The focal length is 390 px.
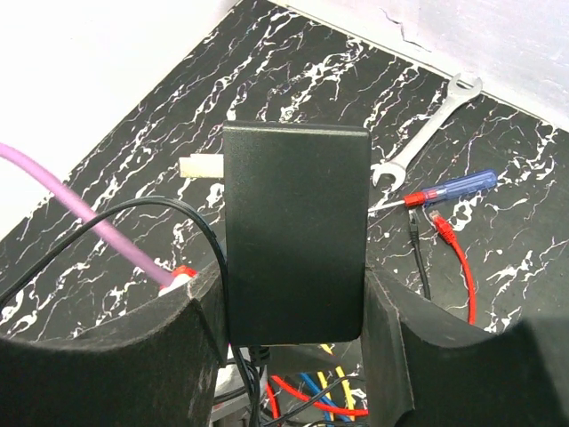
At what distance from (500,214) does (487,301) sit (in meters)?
0.111

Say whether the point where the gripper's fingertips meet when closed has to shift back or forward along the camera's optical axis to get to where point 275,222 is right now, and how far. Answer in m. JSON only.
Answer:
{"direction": "back", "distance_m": 0.033}

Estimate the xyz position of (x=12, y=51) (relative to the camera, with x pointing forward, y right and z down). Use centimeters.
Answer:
(58.3, -38.7, -23.2)

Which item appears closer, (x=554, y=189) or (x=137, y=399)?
(x=137, y=399)

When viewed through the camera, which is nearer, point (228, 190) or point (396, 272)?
point (228, 190)

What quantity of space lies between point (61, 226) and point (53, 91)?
218mm

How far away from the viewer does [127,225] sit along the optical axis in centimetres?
61.0

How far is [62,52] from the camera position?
0.628 metres

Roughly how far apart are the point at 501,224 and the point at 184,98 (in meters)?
0.541

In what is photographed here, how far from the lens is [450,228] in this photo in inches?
18.09

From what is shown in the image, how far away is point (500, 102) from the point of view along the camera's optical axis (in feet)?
1.706

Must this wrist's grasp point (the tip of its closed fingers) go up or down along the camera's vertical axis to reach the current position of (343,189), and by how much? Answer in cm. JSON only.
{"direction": "up", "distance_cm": 2.6}

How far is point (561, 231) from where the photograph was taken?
0.431 m

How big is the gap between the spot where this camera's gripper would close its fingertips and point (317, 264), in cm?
3.0

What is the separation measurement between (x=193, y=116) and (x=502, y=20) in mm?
476

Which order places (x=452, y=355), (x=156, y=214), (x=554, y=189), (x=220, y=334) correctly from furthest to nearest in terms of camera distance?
(x=156, y=214) → (x=554, y=189) → (x=220, y=334) → (x=452, y=355)

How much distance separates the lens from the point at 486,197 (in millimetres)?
472

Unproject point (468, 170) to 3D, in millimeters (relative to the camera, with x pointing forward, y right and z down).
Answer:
(494, 244, -58)

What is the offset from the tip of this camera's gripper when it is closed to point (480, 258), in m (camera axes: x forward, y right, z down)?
(0.296, 0.232, 0.035)

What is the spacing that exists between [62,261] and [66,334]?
0.115 meters

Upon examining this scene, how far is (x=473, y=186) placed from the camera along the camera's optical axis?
472mm

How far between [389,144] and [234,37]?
372 mm

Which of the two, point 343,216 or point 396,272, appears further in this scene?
point 396,272

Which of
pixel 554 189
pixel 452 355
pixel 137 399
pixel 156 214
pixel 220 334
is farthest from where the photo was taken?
pixel 156 214

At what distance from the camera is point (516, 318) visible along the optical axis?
40.9 centimetres

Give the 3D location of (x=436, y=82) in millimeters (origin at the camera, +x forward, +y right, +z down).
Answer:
(562, 228, -197)

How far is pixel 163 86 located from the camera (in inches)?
28.02
